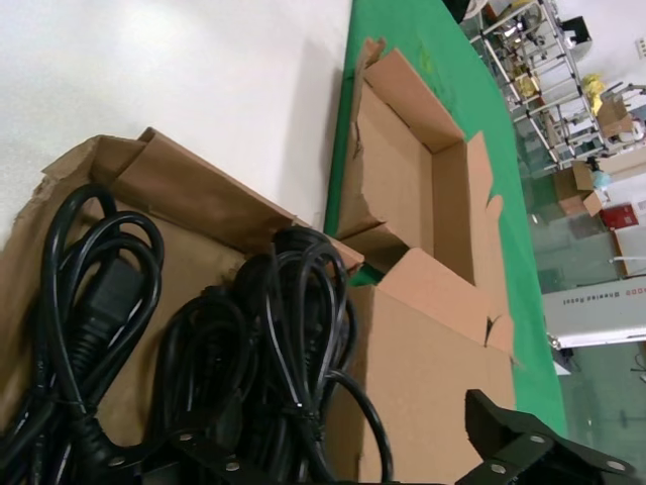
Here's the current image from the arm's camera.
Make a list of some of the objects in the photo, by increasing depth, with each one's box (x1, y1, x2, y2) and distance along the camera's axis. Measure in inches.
- black power cable: [0, 185, 164, 484], 7.3 in
- black power cable: [147, 287, 256, 450], 8.9 in
- open cardboard box: [0, 129, 295, 445], 10.0 in
- open cardboard box: [327, 249, 515, 483], 13.3 in
- open cardboard box: [337, 39, 513, 334], 20.0 in
- yellow plastic bag: [582, 74, 606, 115], 160.9 in
- open cardboard box: [597, 96, 633, 138], 171.0 in
- open cardboard box: [552, 162, 603, 216], 184.4 in
- red box: [600, 204, 639, 230], 226.6 in

